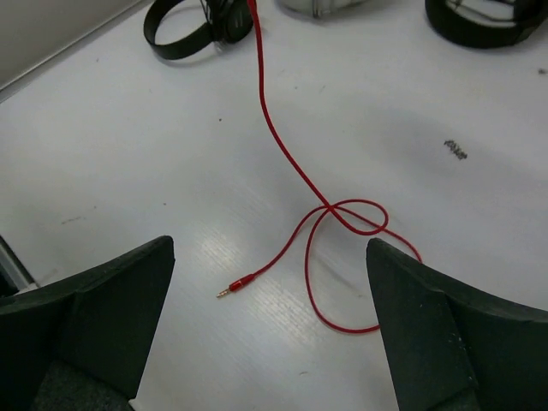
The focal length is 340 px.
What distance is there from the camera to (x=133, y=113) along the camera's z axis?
44.0 centimetres

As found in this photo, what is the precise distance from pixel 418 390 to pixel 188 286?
0.844ft

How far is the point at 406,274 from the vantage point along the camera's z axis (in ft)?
0.334

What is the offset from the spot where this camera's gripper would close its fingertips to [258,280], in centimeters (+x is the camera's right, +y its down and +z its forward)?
(-1.6, 5.3, 16.3)

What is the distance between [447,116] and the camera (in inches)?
15.12

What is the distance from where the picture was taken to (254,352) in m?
0.282

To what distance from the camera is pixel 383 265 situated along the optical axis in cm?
12.5

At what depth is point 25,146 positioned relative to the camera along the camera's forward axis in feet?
1.415

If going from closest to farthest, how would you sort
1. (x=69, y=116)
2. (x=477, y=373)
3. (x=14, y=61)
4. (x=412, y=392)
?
1. (x=477, y=373)
2. (x=412, y=392)
3. (x=69, y=116)
4. (x=14, y=61)

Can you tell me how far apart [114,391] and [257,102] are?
0.376m

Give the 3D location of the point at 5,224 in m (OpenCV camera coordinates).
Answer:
(-0.310, 0.024, 0.373)

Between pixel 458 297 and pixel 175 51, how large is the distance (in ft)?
1.577

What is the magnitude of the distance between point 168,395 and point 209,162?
0.769 ft

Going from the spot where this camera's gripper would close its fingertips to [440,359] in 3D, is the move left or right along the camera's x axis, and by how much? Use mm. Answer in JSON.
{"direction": "right", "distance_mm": 44}

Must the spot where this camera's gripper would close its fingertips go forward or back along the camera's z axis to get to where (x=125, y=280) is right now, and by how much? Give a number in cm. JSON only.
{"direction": "back", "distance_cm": 4.5}

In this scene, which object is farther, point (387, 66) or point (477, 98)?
point (387, 66)

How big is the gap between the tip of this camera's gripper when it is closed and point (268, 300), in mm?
168

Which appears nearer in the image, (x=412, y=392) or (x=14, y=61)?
(x=412, y=392)

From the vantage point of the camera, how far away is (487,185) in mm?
335

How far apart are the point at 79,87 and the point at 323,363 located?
48.6cm

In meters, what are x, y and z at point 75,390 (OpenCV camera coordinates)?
(-0.050, 0.046, 0.081)

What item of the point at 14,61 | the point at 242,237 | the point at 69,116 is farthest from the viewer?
the point at 14,61

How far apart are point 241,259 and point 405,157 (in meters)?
0.205

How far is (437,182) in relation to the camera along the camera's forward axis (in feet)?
1.125

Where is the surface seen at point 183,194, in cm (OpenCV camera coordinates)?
(-10.7, -0.9, 36.8)

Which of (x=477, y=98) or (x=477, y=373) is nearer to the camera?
(x=477, y=373)

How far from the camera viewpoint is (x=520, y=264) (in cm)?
29.4
